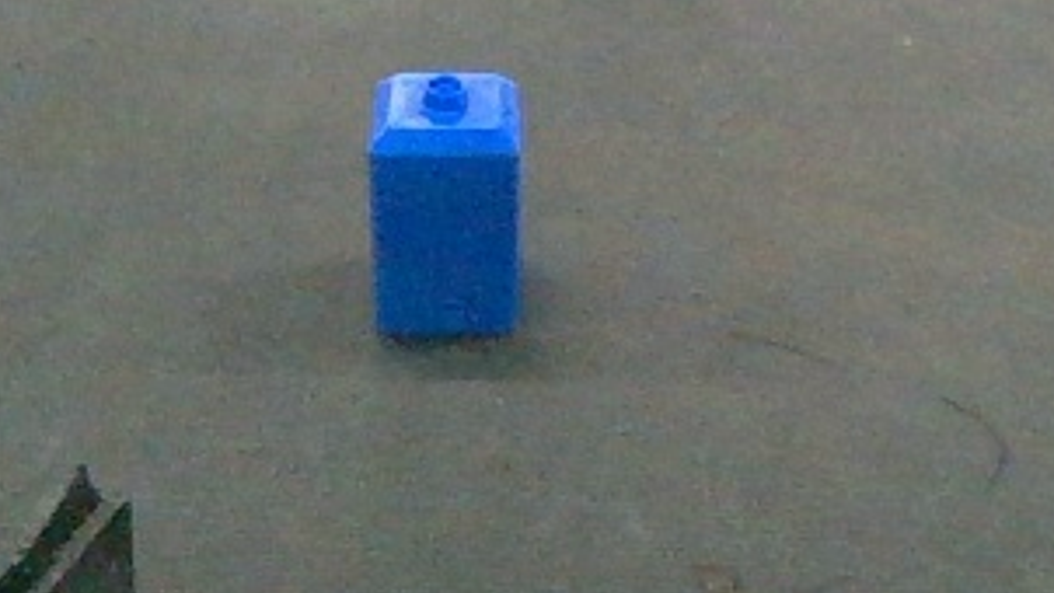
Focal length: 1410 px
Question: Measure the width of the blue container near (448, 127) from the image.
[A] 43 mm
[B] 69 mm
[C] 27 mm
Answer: A

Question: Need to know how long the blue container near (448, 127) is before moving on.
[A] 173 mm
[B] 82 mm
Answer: B

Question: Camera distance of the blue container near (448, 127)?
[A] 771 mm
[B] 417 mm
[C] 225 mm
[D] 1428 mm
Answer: B

